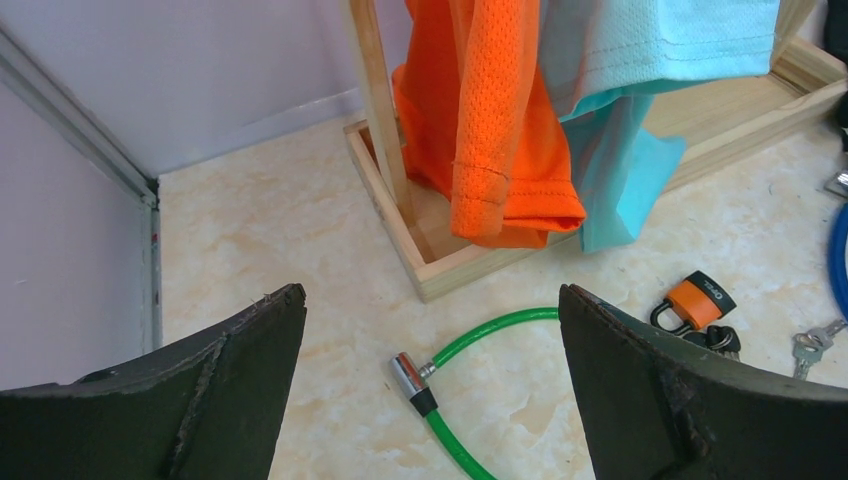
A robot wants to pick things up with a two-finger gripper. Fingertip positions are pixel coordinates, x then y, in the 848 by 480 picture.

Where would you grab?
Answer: [[658, 289], [735, 317]]

